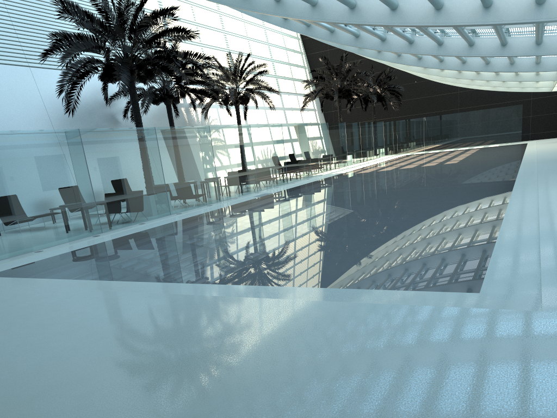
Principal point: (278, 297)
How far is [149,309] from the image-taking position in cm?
553

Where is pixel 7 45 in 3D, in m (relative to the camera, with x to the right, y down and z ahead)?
(-10.08, -9.33, 17.62)

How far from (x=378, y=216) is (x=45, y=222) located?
7.71 meters

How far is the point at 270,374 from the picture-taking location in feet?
11.7

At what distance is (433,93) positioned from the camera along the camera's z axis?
3822 centimetres

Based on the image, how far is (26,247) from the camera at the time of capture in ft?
35.3

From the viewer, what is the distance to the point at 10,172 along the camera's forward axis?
10.4 m

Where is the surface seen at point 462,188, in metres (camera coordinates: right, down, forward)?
(5.23, -3.10, 13.48)

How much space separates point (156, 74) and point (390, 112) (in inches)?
1031

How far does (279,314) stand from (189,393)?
1.65 metres

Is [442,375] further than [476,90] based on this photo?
No

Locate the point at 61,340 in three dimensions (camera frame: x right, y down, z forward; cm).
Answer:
(-222, 45, 485)

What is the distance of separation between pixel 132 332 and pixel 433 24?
945 cm

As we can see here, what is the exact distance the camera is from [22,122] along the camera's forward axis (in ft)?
57.8

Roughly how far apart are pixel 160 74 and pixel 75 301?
17.7 m

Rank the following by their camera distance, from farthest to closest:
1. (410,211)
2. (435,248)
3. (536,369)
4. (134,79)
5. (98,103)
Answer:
1. (98,103)
2. (134,79)
3. (410,211)
4. (435,248)
5. (536,369)

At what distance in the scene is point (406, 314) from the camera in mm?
4441

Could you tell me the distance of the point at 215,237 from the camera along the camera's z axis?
10182mm

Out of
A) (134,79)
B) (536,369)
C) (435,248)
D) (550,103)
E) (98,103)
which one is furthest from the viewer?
(550,103)

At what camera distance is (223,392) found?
3.40 metres

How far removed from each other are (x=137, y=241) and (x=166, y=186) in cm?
444

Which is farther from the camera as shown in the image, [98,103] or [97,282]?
[98,103]

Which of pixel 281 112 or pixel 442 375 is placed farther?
pixel 281 112
